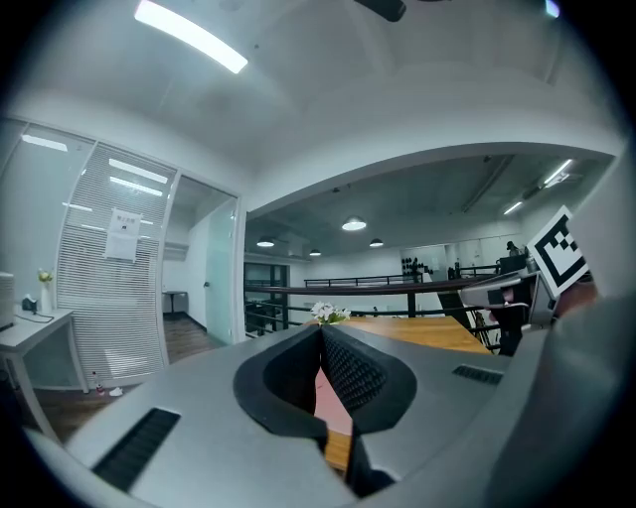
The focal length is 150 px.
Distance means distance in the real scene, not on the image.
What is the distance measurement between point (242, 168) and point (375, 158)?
2099 mm

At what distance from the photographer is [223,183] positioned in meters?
1.91

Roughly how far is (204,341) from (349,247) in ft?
22.00

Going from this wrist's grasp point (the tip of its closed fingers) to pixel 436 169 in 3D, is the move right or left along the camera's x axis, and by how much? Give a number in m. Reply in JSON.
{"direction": "right", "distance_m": 2.941}

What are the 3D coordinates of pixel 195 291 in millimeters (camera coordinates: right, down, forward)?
(-3022, 991, 3060)

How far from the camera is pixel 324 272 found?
8507mm

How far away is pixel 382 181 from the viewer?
11.458 ft

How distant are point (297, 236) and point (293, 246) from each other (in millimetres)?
445

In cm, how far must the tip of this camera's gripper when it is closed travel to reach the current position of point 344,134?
213.7

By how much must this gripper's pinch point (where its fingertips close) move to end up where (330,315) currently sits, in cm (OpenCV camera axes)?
(6.5, 30.2, 68.7)

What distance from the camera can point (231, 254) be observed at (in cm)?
199.4

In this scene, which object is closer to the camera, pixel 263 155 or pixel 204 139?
pixel 204 139

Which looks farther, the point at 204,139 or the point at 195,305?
the point at 195,305

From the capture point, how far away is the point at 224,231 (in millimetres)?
2203

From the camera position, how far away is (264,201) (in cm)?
211.2

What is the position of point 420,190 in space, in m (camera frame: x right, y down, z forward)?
(3.059, -1.822, 3.750)

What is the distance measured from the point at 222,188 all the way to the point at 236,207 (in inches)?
14.36

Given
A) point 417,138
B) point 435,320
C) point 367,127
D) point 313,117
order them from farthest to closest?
point 313,117 → point 367,127 → point 417,138 → point 435,320

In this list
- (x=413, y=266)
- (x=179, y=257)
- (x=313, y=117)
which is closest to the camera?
(x=313, y=117)

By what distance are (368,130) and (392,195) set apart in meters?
3.22

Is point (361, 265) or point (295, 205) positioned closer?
point (295, 205)

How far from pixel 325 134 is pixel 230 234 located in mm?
1994

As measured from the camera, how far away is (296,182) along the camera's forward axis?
1.84 m

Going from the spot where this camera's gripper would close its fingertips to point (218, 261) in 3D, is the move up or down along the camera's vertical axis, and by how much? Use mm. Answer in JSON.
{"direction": "down", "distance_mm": 111}

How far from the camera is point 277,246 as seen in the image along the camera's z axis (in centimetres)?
551.6

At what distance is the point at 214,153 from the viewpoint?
1.76 metres

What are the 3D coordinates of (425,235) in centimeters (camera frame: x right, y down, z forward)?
(474.7, -69.2, 573.0)
